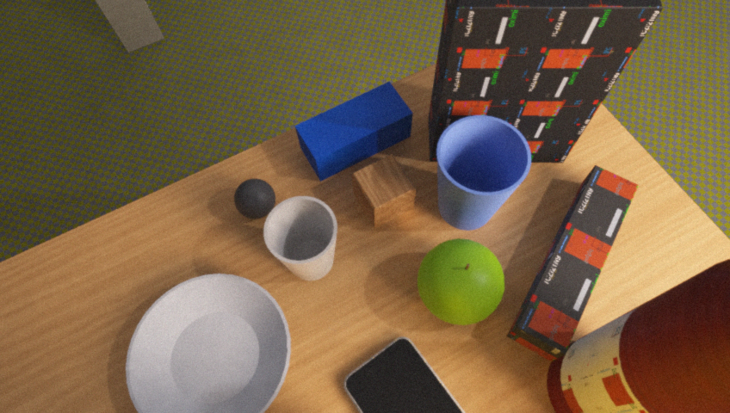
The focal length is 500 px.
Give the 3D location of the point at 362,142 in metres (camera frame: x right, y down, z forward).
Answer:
(-0.002, -0.068, 0.539)

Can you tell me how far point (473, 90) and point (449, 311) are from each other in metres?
0.198

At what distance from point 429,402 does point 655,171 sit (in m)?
0.354

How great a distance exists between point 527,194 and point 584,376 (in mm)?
221

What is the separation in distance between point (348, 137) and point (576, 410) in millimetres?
328

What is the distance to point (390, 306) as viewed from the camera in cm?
49.8

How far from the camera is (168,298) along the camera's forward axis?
48.5cm

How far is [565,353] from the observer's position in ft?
1.433

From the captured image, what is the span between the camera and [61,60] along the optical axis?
1701mm

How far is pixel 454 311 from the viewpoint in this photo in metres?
0.439

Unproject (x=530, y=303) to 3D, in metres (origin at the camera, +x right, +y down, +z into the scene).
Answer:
(0.150, 0.087, 0.456)

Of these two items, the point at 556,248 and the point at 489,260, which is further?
the point at 556,248

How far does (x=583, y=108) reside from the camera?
0.474m

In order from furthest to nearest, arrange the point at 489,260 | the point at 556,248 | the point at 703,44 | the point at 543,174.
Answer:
the point at 703,44
the point at 543,174
the point at 556,248
the point at 489,260

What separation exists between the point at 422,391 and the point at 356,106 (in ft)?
0.974

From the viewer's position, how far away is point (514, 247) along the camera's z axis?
52.2cm

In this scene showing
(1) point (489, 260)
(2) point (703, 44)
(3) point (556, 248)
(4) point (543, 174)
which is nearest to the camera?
(1) point (489, 260)

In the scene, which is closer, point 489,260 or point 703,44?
point 489,260

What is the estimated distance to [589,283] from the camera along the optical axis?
1.517 feet

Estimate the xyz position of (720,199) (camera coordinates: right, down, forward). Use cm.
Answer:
(100.1, -2.1, 142.0)

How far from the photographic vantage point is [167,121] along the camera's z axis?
5.190 feet

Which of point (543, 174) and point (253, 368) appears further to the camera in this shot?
point (543, 174)

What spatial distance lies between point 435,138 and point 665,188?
0.848 feet
